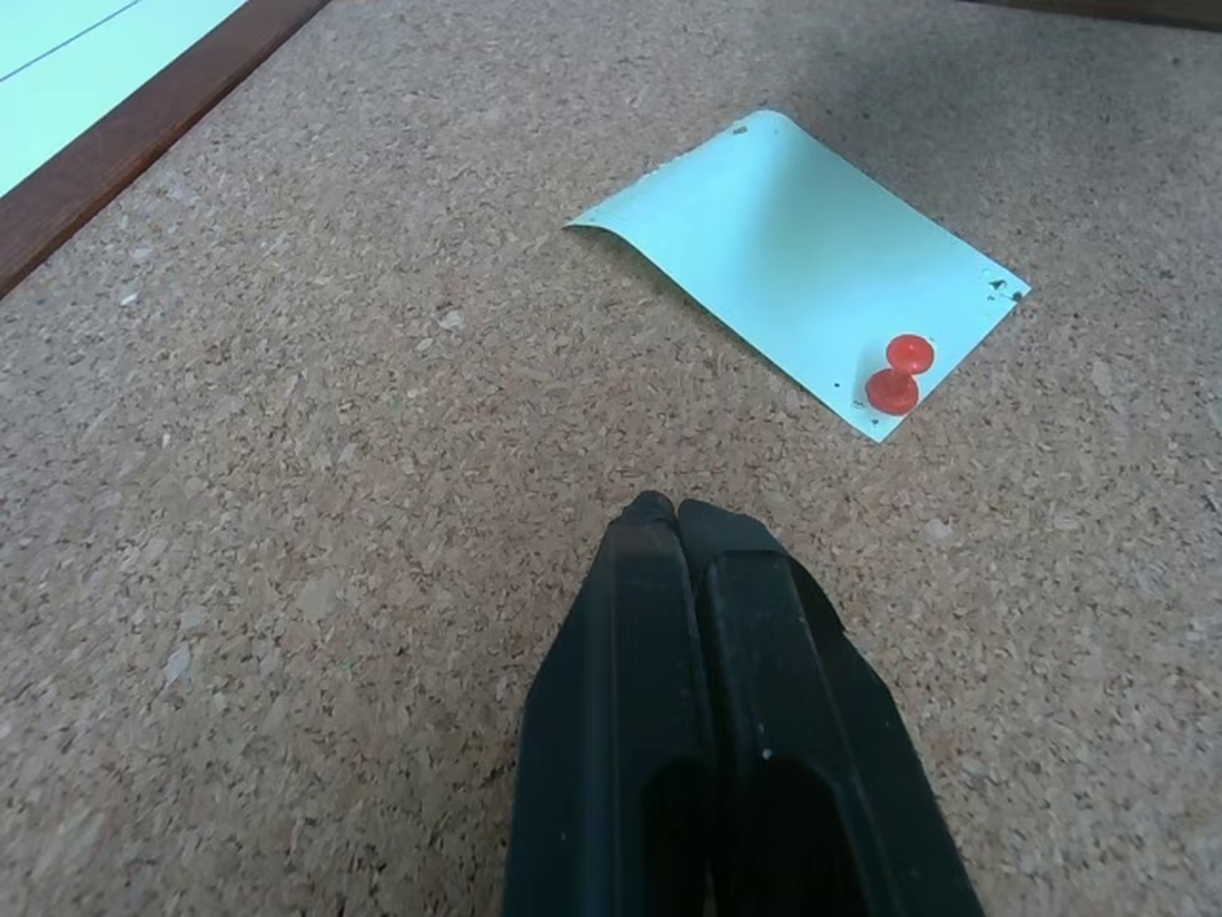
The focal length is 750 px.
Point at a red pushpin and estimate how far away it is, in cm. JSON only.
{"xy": [892, 392], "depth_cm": 11.9}
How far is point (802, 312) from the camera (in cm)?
13.3
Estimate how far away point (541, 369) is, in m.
0.124
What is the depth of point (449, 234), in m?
0.144
